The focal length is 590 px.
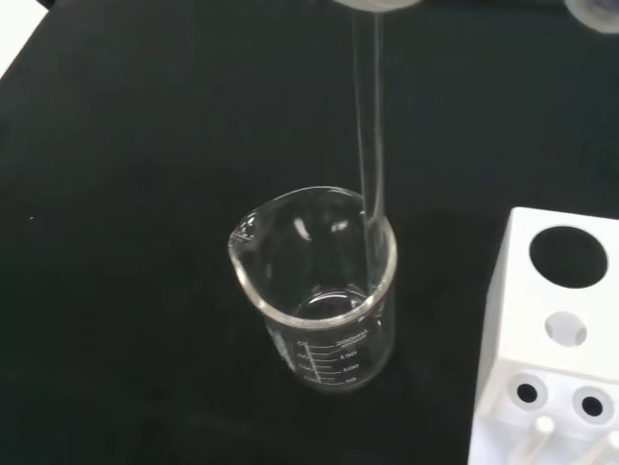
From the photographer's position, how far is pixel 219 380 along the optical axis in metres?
0.326

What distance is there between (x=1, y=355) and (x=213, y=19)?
0.305 metres

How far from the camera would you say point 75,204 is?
405 mm

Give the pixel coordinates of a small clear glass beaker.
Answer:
(319, 292)

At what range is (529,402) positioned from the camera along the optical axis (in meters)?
0.296

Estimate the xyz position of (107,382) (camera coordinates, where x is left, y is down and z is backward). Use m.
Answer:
(0.114, 0.083, -0.333)

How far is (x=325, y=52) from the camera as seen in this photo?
45.7 cm

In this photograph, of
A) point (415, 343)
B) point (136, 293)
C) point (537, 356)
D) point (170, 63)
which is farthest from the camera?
point (170, 63)

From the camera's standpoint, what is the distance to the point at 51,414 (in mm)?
327

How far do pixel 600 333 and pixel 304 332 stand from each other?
0.113 m

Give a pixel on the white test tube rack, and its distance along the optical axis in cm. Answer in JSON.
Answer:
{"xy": [551, 350], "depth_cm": 22.4}

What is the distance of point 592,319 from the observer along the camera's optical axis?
0.751 feet

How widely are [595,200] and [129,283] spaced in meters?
0.288

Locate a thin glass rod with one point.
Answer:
[368,127]

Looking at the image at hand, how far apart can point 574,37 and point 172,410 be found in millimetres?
374

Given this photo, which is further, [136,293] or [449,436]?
[136,293]

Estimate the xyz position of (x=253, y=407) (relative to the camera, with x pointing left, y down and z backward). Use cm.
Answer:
(3.1, 9.3, -31.5)

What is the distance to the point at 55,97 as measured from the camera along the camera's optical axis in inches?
18.38

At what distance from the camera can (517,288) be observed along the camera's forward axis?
239 millimetres

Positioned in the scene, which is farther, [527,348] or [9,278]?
[9,278]
